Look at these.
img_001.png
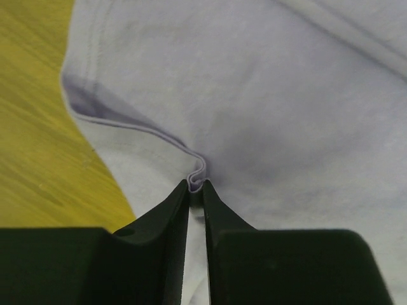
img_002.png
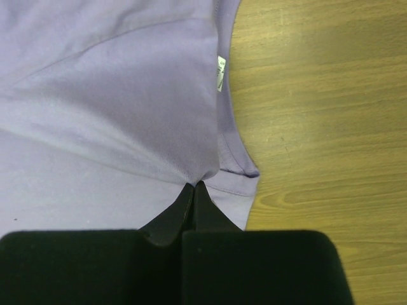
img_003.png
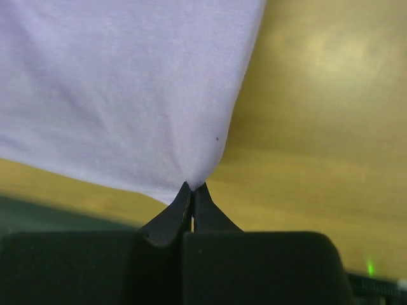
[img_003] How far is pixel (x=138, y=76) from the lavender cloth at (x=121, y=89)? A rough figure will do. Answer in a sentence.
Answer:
The segment joining pixel (x=138, y=76) and the lavender cloth at (x=121, y=89) has a length of 16 mm.
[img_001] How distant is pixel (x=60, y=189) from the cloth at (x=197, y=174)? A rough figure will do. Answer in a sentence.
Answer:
Measured point to point, the cloth at (x=197, y=174) and pixel (x=60, y=189) are 130 mm apart.
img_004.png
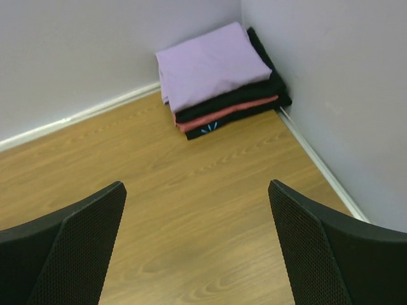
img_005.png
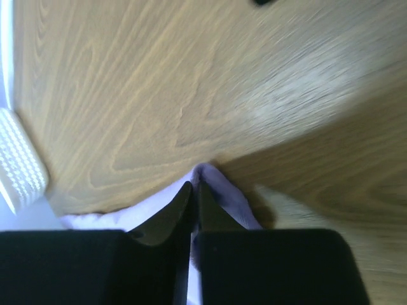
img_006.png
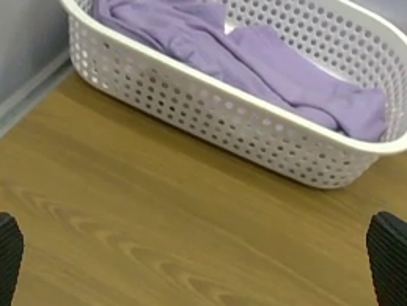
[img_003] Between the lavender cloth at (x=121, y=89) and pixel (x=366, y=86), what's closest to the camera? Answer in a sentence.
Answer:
The lavender cloth at (x=121, y=89) and pixel (x=366, y=86) differ in depth, and the closer of them is pixel (x=366, y=86).
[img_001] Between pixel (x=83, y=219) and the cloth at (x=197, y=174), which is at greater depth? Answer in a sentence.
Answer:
Of pixel (x=83, y=219) and the cloth at (x=197, y=174), the camera is farther from pixel (x=83, y=219).
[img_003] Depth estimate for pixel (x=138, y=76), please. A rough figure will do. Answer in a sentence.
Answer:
In camera coordinates, pixel (x=138, y=76) has a depth of 145 mm.
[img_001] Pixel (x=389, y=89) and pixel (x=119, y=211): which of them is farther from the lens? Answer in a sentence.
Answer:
Of the pair pixel (x=389, y=89) and pixel (x=119, y=211), the one farther out is pixel (x=119, y=211).
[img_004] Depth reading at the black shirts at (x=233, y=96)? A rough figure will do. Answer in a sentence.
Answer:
The black shirts at (x=233, y=96) has a depth from the camera of 534 mm.
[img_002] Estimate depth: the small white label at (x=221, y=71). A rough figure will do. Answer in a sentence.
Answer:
The small white label at (x=221, y=71) has a depth from the camera of 214 mm.
